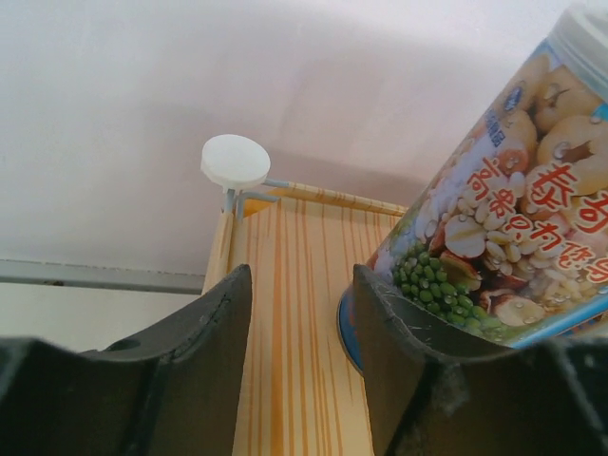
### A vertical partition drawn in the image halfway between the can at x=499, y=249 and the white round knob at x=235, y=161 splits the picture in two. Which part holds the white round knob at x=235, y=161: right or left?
Left

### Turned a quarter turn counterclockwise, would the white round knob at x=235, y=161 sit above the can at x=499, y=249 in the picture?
No

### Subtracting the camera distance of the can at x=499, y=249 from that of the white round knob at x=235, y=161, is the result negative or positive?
Positive

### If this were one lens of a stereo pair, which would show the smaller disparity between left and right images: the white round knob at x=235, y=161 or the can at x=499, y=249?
The white round knob

